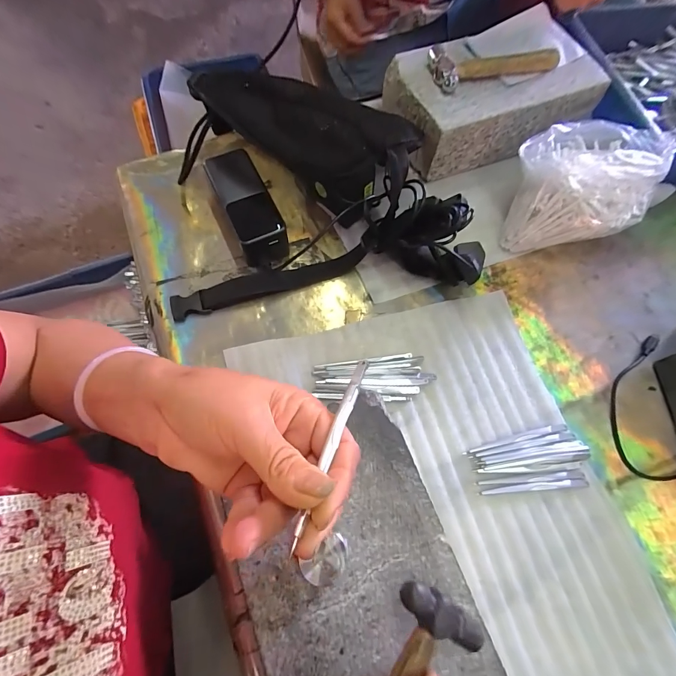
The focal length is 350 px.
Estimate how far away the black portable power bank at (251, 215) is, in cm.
40.6
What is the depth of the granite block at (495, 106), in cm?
45.6
